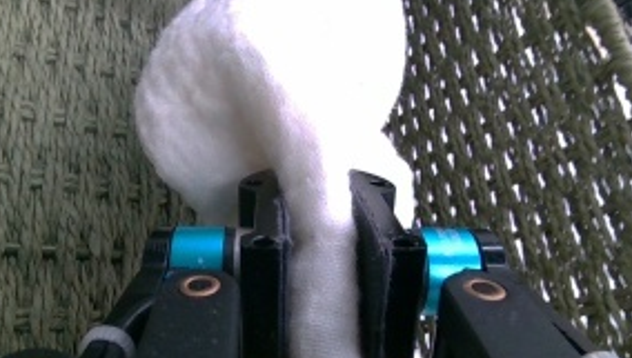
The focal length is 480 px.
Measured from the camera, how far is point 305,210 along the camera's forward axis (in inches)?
3.69

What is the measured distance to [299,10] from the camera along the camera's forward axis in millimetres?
114

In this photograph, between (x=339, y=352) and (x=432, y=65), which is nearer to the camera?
(x=339, y=352)

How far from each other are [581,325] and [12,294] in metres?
0.18

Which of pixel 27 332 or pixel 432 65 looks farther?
pixel 432 65

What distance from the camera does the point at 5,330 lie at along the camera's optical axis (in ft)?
0.42

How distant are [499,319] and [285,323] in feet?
0.12

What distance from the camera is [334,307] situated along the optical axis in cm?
8.8

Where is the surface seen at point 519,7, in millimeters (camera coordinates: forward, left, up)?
(204, -81, 69)

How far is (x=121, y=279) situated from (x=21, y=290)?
0.098ft

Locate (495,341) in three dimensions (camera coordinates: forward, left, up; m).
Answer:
(0.061, -0.022, -0.020)

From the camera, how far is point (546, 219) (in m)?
0.18

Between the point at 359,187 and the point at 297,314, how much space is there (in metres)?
0.03

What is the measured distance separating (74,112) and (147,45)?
46 mm

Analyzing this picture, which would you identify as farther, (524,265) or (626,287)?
(524,265)

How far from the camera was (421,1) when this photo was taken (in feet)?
0.82

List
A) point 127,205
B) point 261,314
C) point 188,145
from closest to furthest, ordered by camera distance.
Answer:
1. point 261,314
2. point 188,145
3. point 127,205

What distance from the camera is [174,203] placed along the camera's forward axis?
6.88 inches

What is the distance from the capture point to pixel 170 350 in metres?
0.06

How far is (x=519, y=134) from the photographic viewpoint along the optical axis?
0.19 metres

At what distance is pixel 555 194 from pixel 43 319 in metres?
0.17

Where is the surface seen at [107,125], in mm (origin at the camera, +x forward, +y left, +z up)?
(172, 77, 20)

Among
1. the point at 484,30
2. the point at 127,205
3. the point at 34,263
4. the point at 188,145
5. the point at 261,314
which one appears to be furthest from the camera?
the point at 484,30
